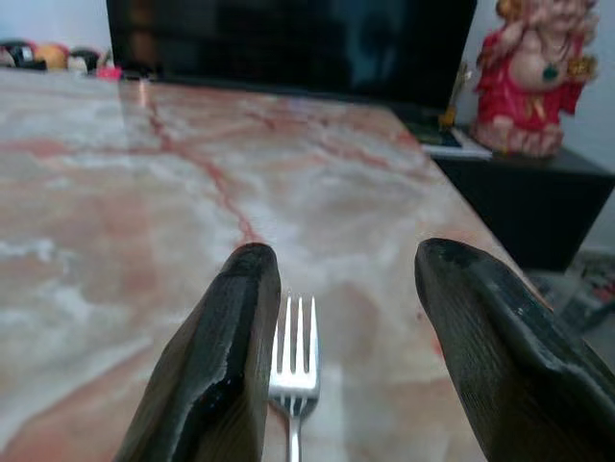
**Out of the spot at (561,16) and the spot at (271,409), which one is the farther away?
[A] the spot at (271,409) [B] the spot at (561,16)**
B

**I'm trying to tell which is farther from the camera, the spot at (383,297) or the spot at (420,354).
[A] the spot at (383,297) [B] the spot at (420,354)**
A

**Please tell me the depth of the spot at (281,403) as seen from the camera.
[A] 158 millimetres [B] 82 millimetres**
A

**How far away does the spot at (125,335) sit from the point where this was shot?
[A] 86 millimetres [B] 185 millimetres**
B

